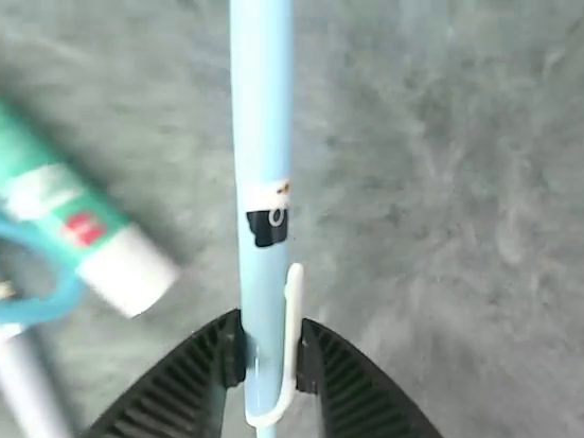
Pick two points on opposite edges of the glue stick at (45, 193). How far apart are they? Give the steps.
True span ≈ 2.0 cm
Endpoints: (20, 221), (69, 168)
Apparent span = √((69 − 20)² + (221 − 168)²) = 72 px
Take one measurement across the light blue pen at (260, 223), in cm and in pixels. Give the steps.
True span ≈ 1.1 cm
Endpoints: (238, 224), (288, 222)
Apparent span = √((288 − 238)² + (224 − 222)²) = 50 px
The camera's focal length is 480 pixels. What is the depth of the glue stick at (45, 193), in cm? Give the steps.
Depth = focal length × true span ÷ apparent span = 480 × 2.0 ÷ 72 = 13.3 cm
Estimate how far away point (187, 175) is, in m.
0.145
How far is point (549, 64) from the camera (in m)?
0.129
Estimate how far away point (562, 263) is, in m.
0.155
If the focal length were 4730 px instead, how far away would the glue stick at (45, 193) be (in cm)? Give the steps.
Depth = focal length × true span ÷ apparent span = 4730 × 2.0 ÷ 72 = 131.4 cm
